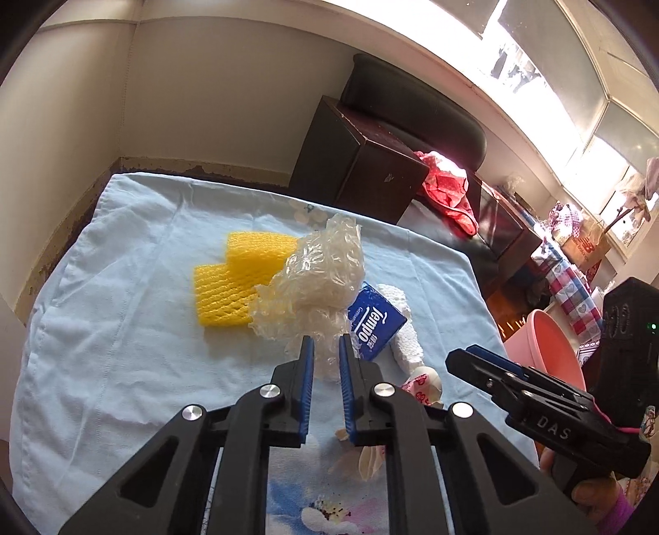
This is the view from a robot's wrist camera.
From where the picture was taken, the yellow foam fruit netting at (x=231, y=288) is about 18 cm away.
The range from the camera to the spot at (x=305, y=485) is 12 cm.
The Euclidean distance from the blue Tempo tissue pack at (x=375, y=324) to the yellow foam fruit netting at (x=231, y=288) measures 11 cm.
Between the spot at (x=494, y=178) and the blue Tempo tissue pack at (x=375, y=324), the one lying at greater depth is the spot at (x=494, y=178).
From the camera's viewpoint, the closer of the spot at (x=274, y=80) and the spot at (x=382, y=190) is the spot at (x=382, y=190).
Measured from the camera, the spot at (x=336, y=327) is 13 cm away.
